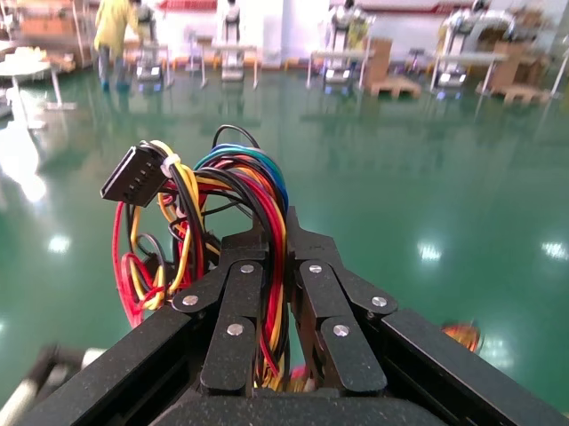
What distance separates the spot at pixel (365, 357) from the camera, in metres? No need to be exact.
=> 0.09 metres
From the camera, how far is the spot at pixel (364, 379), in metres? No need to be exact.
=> 0.08 metres
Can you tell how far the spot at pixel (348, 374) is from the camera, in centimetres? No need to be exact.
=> 8 centimetres
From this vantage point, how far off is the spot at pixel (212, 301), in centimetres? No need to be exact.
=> 11 centimetres
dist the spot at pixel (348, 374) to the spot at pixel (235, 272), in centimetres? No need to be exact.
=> 5 centimetres
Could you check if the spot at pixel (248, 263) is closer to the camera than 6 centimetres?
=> no
